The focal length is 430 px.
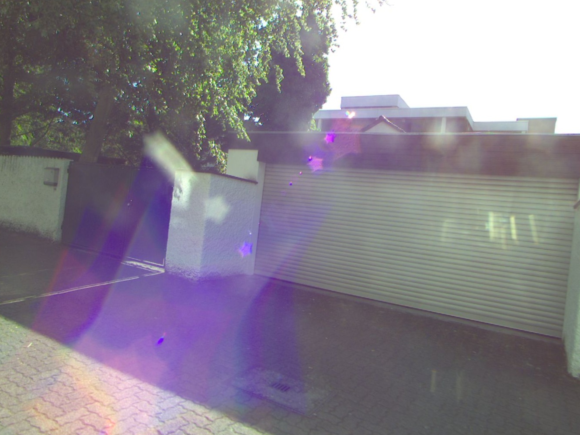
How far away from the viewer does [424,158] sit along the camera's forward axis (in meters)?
7.03

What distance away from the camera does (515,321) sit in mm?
6663

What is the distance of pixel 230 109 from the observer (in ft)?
27.6

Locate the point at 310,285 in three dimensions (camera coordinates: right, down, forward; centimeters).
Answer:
(38, 123, 819)

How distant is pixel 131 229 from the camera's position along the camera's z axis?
815 centimetres

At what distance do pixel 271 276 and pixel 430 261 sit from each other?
3038 mm

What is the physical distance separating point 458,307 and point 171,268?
4823mm

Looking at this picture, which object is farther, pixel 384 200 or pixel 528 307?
pixel 384 200

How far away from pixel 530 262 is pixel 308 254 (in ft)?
11.8

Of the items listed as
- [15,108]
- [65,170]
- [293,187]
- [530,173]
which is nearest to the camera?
[530,173]

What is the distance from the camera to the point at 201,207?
24.0ft

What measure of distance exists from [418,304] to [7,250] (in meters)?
7.73

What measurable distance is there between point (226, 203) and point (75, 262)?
301cm

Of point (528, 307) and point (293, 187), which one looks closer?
point (528, 307)

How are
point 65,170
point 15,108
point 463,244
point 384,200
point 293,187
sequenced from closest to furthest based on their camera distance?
point 463,244 → point 384,200 → point 293,187 → point 65,170 → point 15,108

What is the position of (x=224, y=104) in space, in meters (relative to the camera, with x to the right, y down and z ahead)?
(-1.12, -1.85, 7.30)

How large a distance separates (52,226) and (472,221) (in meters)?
8.46

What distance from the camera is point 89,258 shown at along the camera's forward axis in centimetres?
828

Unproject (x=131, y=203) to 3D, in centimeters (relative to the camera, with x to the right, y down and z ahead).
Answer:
(-307, -26, 819)

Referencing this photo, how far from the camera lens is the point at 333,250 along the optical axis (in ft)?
26.3

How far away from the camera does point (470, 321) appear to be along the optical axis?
6.90 m

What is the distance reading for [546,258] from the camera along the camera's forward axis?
6487 mm
